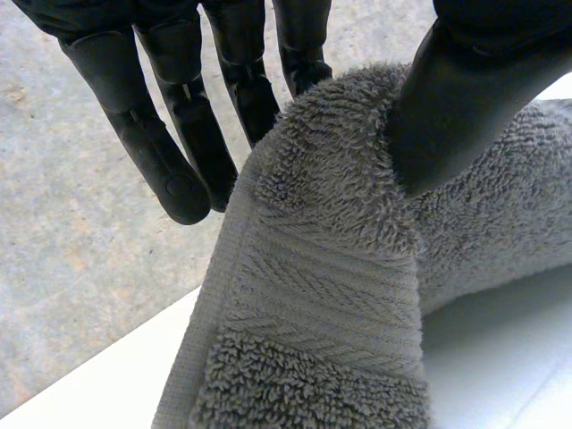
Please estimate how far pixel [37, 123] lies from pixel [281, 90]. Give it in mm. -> 421 mm
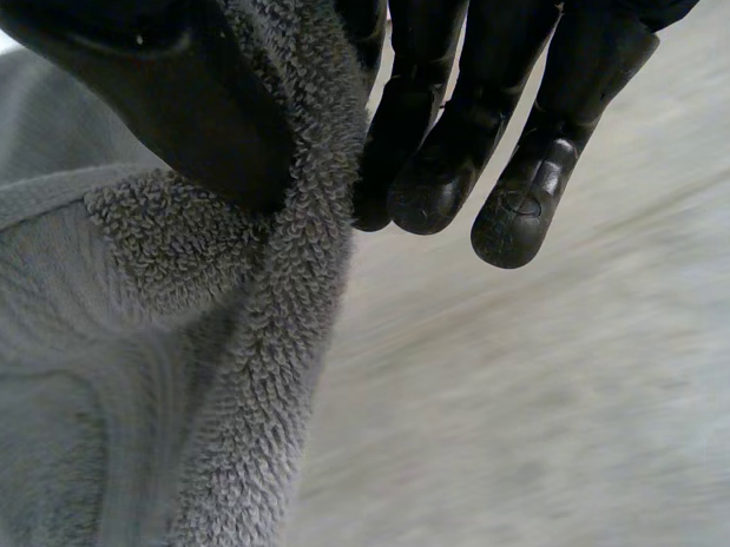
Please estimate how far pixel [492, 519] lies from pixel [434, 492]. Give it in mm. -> 62 mm
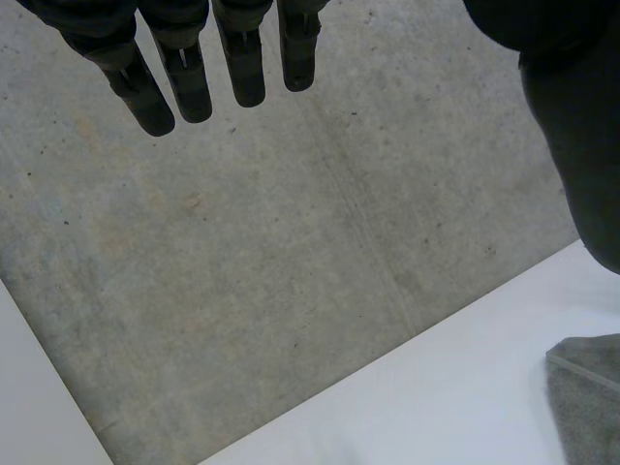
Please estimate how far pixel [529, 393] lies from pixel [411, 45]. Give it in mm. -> 607 mm
